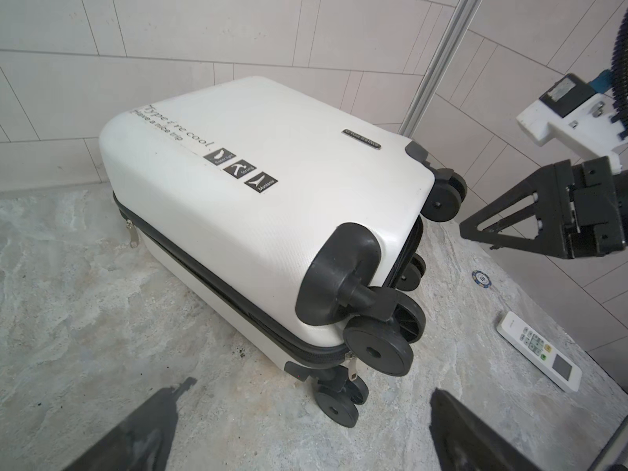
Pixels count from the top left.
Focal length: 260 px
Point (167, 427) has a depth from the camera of eight centimetres.
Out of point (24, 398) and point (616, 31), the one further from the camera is point (616, 31).
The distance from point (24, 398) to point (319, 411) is thirty-four centimetres.
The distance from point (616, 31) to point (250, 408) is seventy-nine centimetres.
